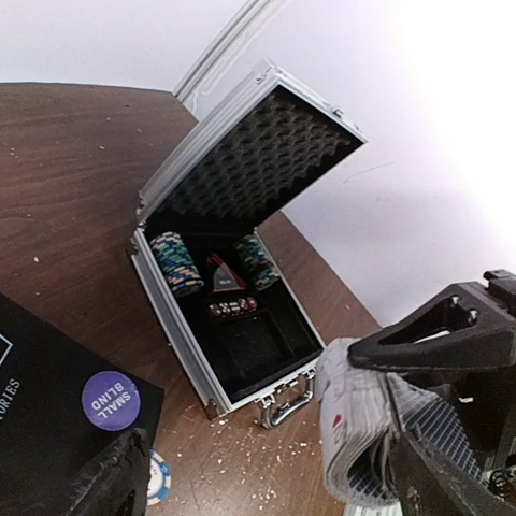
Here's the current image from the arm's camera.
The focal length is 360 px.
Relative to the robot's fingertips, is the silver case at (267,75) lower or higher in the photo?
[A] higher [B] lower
A
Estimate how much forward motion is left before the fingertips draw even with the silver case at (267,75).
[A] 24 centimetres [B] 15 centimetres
A
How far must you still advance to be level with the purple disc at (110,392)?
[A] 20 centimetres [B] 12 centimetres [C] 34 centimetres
B
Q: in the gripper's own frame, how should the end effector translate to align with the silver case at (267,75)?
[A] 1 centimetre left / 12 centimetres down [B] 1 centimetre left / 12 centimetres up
B
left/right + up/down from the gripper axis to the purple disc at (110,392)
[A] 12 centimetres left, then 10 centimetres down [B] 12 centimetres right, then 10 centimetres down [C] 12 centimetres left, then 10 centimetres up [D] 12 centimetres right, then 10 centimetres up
A
